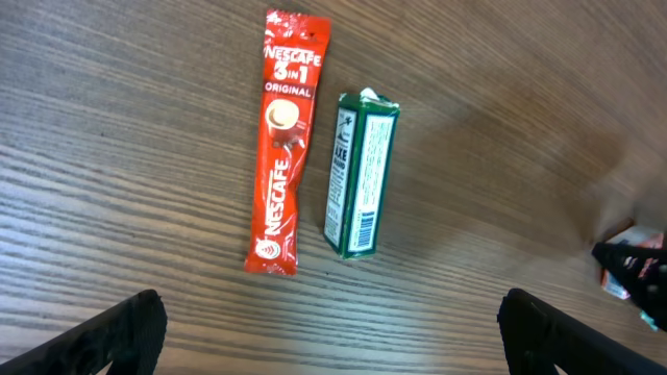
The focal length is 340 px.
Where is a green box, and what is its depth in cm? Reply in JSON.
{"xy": [369, 113], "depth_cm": 18.2}
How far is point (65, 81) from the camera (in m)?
0.159
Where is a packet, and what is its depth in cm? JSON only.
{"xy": [297, 32], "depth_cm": 18.1}
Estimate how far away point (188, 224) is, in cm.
20.3
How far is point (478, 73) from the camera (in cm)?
24.0
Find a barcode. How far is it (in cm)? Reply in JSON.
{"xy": [369, 215], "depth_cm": 20.5}
